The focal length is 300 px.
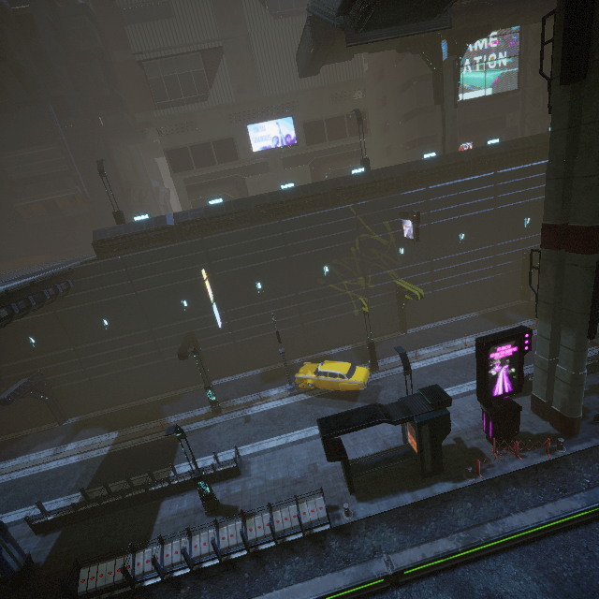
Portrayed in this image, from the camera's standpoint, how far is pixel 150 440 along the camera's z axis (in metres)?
20.5

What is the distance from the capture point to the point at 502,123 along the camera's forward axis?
35.0 metres

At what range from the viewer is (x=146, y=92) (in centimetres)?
3403

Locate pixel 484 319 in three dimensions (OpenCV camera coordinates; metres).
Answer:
(16.29, 1.77, 26.39)

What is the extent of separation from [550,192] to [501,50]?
3051 centimetres

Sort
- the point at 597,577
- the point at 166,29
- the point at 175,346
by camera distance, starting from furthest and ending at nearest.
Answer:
the point at 166,29 > the point at 175,346 > the point at 597,577

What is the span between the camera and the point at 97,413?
2503cm

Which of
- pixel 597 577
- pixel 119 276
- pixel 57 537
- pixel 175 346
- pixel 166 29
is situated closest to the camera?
pixel 597 577

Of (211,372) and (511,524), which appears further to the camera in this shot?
(211,372)

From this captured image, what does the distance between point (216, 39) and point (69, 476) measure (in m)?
40.5

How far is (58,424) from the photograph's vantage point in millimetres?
24328

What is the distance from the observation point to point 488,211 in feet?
82.7

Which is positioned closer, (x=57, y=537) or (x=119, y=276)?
(x=57, y=537)

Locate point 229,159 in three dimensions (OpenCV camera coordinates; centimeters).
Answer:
(-810, -1626, 3481)

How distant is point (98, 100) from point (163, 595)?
43.7m

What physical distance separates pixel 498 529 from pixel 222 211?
77.1ft

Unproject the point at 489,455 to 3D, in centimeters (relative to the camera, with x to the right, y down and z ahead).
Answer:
(918, 754, 1450)

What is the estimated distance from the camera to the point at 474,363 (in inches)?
830

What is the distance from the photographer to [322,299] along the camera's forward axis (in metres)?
25.3

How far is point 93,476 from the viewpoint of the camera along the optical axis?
727 inches

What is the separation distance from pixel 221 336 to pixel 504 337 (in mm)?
19535

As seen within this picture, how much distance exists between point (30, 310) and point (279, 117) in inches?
1188

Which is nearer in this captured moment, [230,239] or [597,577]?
[597,577]
